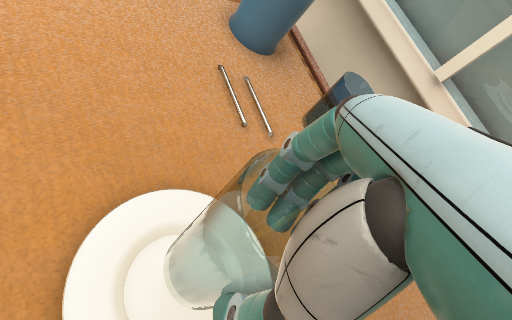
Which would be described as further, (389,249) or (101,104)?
(101,104)

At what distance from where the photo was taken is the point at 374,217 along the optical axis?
0.272ft

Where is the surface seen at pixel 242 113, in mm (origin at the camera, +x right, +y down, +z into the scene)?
(-20, -70, 465)

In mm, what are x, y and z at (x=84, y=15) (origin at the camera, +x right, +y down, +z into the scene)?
(-229, -193, 409)

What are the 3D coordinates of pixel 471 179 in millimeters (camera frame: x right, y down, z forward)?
(47, 4, 67)

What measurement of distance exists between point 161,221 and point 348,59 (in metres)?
0.680

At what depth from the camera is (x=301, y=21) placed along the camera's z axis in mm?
915

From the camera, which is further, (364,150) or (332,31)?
(332,31)

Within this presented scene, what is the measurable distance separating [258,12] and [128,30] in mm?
213

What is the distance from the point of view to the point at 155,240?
0.312m

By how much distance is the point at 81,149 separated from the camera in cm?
32.3

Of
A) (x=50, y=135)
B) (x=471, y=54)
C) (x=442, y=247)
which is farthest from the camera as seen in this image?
(x=471, y=54)

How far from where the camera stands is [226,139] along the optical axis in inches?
17.08

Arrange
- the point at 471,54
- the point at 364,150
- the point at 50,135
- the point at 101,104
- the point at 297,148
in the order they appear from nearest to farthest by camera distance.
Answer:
1. the point at 364,150
2. the point at 297,148
3. the point at 50,135
4. the point at 101,104
5. the point at 471,54

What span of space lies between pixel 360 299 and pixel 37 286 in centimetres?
27.4

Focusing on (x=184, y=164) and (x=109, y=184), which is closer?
(x=109, y=184)

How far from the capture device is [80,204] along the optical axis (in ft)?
0.976

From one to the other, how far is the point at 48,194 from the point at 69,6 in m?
0.266

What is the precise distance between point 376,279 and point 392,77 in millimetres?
733

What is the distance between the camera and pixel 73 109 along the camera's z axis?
339 millimetres

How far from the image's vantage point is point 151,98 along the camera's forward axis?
0.401 m

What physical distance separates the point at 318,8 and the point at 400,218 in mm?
909

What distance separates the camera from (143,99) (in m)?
0.394
